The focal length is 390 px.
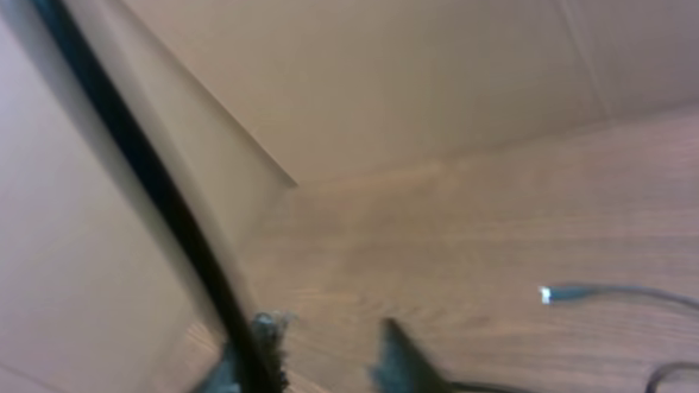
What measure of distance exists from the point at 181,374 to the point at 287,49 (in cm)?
60.6

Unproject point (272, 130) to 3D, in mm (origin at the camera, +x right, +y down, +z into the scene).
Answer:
(-160, -138, 797)

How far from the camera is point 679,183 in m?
0.34

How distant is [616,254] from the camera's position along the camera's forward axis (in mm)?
334

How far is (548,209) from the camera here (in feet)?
1.35

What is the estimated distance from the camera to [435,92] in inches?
20.58

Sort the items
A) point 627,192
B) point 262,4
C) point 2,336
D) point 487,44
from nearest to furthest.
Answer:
point 627,192
point 487,44
point 262,4
point 2,336

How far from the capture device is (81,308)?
0.71 metres

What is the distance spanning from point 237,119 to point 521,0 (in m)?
0.61

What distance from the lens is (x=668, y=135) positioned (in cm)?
37.8

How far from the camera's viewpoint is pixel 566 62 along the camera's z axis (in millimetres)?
412

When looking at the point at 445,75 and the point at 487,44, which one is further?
the point at 445,75

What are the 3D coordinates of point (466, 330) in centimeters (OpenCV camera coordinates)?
(11.3, 13.0, 37.7)

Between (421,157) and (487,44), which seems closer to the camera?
(487,44)

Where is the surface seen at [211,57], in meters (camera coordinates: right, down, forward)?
(-0.259, -0.259, 0.705)

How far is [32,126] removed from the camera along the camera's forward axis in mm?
674

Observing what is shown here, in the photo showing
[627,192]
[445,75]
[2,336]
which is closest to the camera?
[627,192]

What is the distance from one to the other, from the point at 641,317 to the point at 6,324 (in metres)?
0.89

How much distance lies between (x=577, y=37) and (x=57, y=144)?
2.739 feet

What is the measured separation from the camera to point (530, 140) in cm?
50.3

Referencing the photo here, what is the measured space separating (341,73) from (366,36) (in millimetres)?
84

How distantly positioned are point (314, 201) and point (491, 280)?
0.49 m

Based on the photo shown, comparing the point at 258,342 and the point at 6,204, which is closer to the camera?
the point at 258,342
